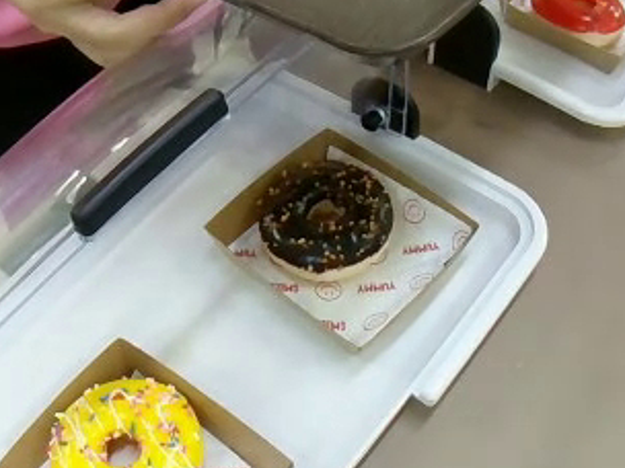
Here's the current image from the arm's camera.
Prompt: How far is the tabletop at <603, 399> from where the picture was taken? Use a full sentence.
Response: The tabletop at <603, 399> lies at roughly 0.462 metres from the camera.

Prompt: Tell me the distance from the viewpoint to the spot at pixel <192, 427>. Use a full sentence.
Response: From the lens, the spot at pixel <192, 427> is about 0.420 metres away.

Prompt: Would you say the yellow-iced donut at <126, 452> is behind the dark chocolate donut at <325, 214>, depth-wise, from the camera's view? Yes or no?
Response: no

